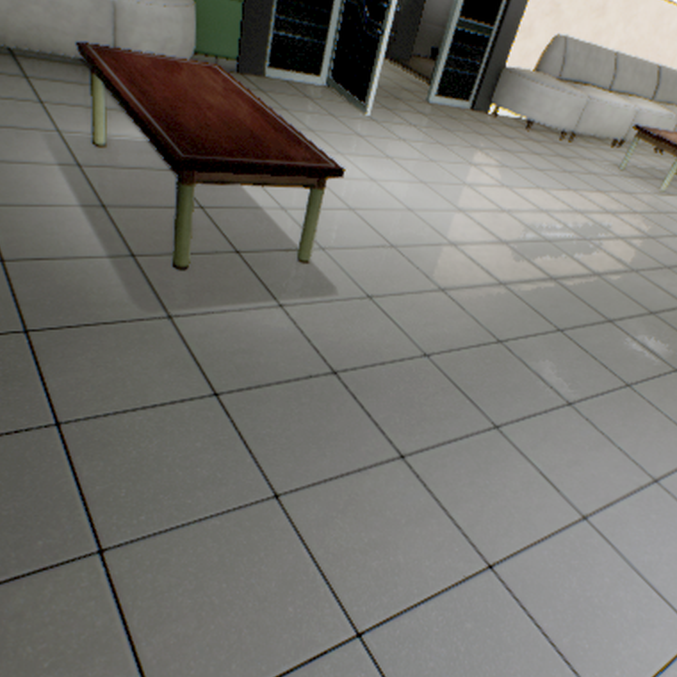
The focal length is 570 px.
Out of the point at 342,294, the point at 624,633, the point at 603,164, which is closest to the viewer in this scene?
the point at 624,633

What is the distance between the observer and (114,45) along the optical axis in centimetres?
467

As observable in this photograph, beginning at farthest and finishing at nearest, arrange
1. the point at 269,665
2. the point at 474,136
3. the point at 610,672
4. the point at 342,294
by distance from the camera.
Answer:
the point at 474,136
the point at 342,294
the point at 610,672
the point at 269,665

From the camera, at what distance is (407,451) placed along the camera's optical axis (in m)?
2.06

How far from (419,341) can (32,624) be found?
1.87 meters

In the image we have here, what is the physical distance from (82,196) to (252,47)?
3.64m

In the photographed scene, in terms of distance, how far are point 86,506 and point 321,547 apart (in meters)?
0.66

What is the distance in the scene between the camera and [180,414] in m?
1.98

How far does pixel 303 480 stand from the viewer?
185cm

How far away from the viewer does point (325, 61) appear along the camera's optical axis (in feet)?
21.3

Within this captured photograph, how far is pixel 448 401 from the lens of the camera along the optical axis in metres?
2.36

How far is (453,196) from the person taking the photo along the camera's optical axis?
4.61 meters

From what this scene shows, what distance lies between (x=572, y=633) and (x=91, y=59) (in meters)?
3.45

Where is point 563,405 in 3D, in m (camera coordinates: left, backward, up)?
(-1.05, -2.53, -0.31)

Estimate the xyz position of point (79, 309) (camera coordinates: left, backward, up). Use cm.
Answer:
(99, -234, 10)

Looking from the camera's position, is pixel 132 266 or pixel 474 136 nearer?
pixel 132 266

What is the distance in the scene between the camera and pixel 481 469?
6.76 feet

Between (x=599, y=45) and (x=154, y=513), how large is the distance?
9.17 meters

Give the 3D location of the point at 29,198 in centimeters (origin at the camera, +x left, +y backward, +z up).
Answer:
(146, -298, 65)

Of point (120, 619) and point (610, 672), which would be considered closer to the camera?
point (120, 619)

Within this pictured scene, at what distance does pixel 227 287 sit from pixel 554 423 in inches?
63.1

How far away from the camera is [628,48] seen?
8566 millimetres

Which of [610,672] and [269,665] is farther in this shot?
[610,672]
